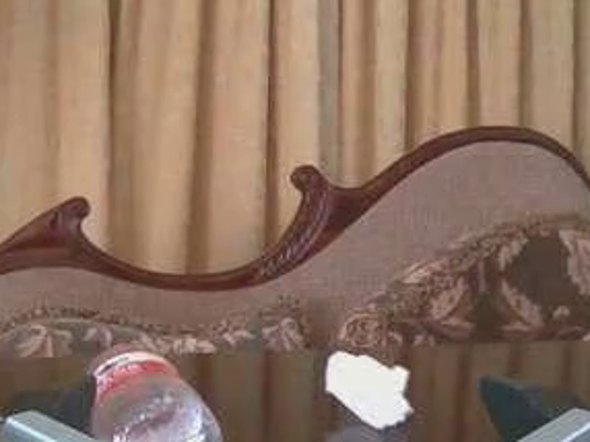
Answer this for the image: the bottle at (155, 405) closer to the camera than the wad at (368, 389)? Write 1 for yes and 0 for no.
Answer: 1
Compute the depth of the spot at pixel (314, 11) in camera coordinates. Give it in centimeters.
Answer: 248.5
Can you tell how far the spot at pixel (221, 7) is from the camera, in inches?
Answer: 97.2
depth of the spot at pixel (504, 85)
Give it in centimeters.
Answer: 273.5
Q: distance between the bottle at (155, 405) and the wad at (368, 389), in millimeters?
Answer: 200
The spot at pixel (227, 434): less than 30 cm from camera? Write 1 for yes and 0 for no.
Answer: 0
